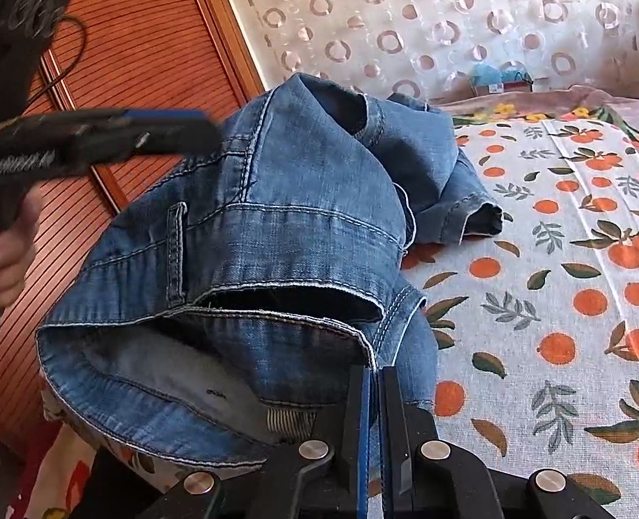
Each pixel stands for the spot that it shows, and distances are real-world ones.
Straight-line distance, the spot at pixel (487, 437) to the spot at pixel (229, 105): 141.6 cm.
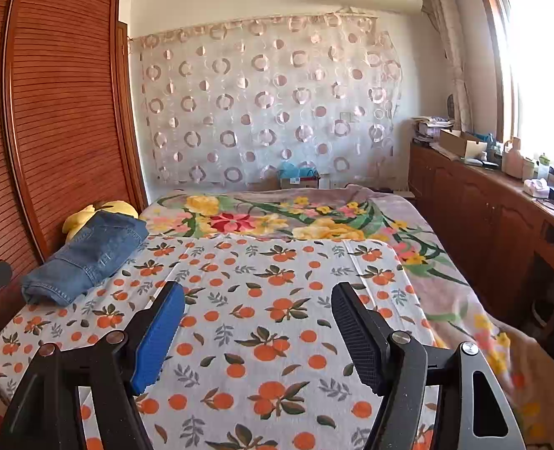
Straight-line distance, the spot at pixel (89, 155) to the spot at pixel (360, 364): 122.4 cm.
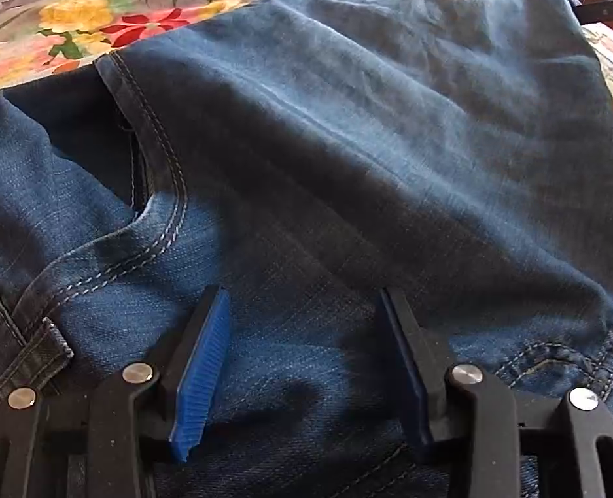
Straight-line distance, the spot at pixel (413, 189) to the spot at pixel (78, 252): 10.7 cm.
